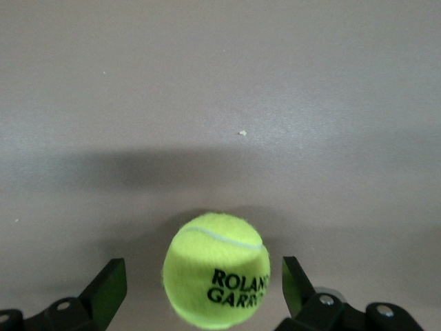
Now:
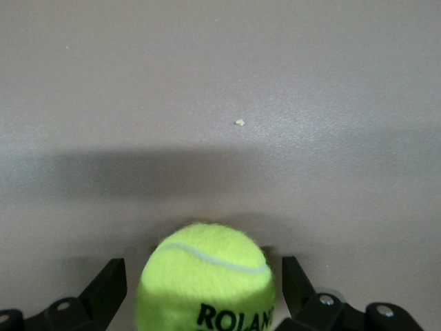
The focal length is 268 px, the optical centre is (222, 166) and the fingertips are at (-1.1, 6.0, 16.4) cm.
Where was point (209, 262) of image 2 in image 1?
[220, 240]
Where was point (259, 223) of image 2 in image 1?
[257, 213]
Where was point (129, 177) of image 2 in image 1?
[141, 174]
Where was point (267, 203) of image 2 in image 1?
[264, 198]
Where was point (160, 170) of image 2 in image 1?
[171, 169]
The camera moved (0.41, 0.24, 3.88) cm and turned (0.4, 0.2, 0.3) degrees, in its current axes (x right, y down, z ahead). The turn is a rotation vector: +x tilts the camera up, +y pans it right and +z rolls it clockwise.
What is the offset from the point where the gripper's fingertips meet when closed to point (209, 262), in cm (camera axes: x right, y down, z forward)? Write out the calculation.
Same point in image 1: (220, 240)
Lens distortion: small
Without the rotation = (220, 240) rotated by (-0.4, -0.2, -0.3) degrees = (219, 242)
Shift in y = 242 - 262 = -20 px
Pixels from centre = 242 - 166 = 76 px
Depth = (focal length * move down - pixels from centre * move ahead) / shift = (268 * 0.24 - 76 * 3.88) / (-20) = (64.32 - 294.88) / (-20) = -230.56 / (-20) = 11.5 cm
Right of the camera = (x - centre x) * depth / focal length = (209 - 222) * 11.5 / 268 = -0.6 cm
Down from the camera = (y - centre y) * depth / focal length = (262 - 166) * 11.5 / 268 = 4.1 cm
Offset = (right, down, depth) - fingertips = (-0.6, 4.1, 11.5) - (-1.1, 6.0, 16.4) = (0.5, -1.9, -4.9) cm
Between the fingers? no
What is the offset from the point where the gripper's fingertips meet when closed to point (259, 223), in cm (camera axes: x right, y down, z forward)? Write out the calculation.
Same point in image 1: (257, 213)
Lens distortion: small
Without the rotation = (257, 213) rotated by (-0.4, -0.2, -0.3) degrees = (256, 215)
Shift in y = 215 - 223 = -8 px, too small to triangulate
Estimated depth ≈ 15.9 cm
Right of the camera = (x - centre x) * depth / focal length = (259 - 222) * 15.9 / 268 = 2.2 cm
Down from the camera = (y - centre y) * depth / focal length = (223 - 166) * 15.9 / 268 = 3.4 cm
Offset = (right, down, depth) - fingertips = (2.2, 3.4, 15.9) - (-1.1, 6.0, 16.4) = (3.3, -2.6, -0.5) cm
Between the fingers? no
